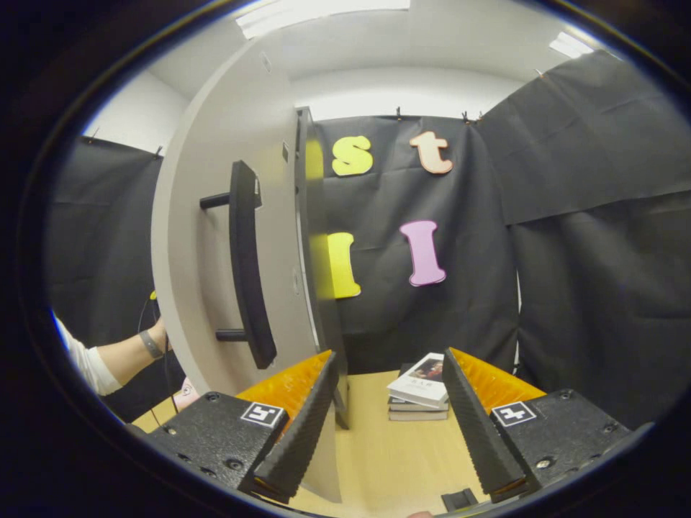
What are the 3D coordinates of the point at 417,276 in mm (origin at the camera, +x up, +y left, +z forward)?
(-80, -284, 882)

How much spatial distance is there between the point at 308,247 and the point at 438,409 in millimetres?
585

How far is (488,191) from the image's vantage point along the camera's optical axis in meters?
0.864

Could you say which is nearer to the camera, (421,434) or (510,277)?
(421,434)

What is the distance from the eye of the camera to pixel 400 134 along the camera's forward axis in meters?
0.974

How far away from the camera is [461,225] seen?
34.94 inches

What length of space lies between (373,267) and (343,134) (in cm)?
74.6

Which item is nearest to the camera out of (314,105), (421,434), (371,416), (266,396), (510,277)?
(266,396)

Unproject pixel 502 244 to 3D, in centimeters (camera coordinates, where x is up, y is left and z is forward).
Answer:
(7.5, -68.0, 83.6)

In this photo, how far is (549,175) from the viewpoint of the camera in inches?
21.42

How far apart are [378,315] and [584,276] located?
81.5 cm

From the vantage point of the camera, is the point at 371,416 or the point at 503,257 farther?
the point at 503,257

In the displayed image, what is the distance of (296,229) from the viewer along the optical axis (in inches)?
17.80

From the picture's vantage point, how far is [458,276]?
2.859 feet

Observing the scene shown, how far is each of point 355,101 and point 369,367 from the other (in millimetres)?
1569

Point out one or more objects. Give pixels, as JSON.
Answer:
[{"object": "cabinet door", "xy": [214, 237]}]

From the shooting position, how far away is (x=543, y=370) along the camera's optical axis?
60.0 centimetres

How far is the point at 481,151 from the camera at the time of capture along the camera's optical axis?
88.8 centimetres
